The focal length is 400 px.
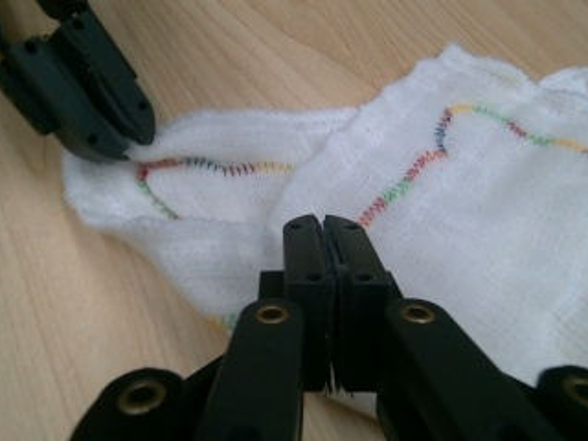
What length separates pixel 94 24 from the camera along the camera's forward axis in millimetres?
119

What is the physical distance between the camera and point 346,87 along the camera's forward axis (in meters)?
0.171

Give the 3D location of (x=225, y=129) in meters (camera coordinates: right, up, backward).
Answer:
(-0.025, 0.033, -0.144)

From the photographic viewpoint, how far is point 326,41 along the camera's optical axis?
181 millimetres

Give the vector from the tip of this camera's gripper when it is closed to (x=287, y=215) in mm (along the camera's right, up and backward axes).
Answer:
(-9, 8, -14)

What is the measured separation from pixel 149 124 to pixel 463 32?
160mm

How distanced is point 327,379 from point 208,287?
38mm

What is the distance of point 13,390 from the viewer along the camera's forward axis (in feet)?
0.350

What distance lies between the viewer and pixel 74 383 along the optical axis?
0.110 meters

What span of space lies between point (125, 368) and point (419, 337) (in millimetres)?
88

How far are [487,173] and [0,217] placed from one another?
173 millimetres

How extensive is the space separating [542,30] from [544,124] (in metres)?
0.071

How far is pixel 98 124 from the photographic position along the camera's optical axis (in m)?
0.125

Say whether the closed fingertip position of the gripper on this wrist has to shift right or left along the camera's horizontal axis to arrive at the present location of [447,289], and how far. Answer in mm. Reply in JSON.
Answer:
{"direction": "right", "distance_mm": 39}

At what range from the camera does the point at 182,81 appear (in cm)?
15.9

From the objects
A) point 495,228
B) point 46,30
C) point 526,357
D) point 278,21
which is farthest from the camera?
point 278,21

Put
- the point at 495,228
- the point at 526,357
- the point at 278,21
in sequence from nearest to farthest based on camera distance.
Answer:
the point at 526,357 < the point at 495,228 < the point at 278,21

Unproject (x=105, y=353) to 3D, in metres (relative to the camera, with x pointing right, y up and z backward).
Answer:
(-0.054, -0.038, -0.114)

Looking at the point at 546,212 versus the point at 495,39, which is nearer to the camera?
the point at 546,212

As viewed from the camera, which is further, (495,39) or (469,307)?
(495,39)

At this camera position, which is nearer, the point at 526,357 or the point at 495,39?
the point at 526,357

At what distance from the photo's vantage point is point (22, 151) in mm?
136

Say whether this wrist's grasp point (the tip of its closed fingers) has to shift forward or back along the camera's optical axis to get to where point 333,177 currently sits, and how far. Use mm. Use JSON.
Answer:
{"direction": "forward", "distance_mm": 29}

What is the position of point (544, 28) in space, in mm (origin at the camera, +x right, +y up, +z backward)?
(132, 101, -210)

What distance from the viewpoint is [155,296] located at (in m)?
0.123

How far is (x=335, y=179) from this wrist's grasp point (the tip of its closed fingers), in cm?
3.6

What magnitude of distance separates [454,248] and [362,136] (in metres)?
0.056
